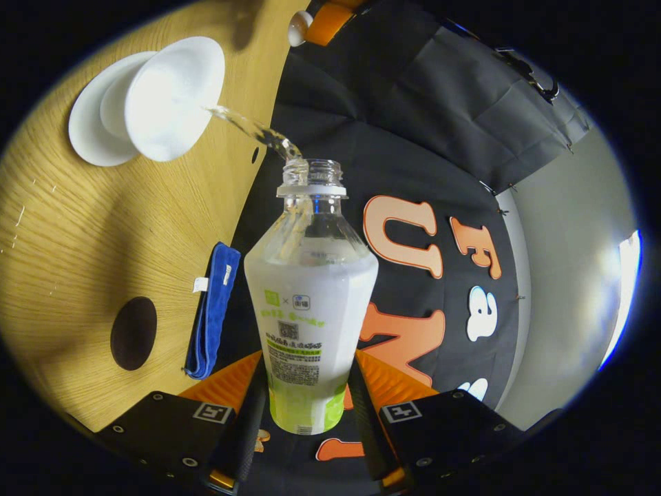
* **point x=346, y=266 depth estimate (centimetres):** 8
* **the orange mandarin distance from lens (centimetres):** Orange mandarin not found.
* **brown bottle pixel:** Brown bottle not visible.
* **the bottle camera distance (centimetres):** 7
